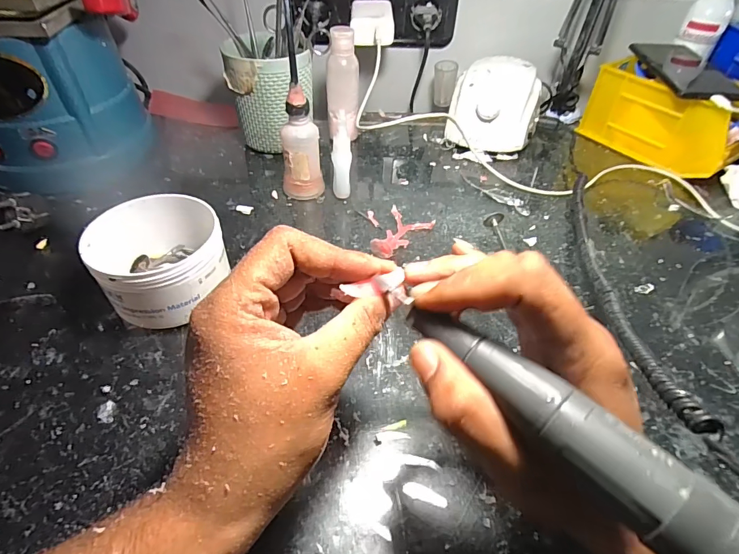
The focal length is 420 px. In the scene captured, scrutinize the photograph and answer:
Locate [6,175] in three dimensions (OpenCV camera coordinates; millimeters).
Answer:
(-357, -100, 410)

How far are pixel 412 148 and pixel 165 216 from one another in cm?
30.6

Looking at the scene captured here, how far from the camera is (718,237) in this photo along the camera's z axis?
42.2 cm

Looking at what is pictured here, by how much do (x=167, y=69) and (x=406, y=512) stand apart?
0.592m

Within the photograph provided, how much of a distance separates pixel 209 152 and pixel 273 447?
0.430 m

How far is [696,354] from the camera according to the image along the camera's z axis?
31.5cm

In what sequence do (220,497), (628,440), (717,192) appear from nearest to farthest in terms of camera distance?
(628,440), (220,497), (717,192)

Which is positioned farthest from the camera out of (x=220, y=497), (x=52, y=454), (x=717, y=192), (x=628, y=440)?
(x=717, y=192)

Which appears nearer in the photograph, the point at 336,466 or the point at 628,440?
the point at 628,440

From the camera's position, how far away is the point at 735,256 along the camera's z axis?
1.326 feet

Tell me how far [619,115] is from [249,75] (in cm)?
44.2

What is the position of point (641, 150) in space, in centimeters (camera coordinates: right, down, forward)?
(33.6, -15.6, 51.5)

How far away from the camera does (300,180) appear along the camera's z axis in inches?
16.62

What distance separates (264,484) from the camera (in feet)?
0.545

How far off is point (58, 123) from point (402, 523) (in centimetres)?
44.0

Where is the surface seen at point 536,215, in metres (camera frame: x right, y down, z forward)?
(0.174, -0.064, 0.433)

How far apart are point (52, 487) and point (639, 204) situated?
1.841ft

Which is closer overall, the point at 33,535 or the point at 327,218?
the point at 33,535

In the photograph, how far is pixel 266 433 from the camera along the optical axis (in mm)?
164

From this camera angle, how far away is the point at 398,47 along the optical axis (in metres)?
0.577

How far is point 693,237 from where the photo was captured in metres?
0.418

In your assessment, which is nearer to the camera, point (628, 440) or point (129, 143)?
point (628, 440)

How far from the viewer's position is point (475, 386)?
6.20 inches
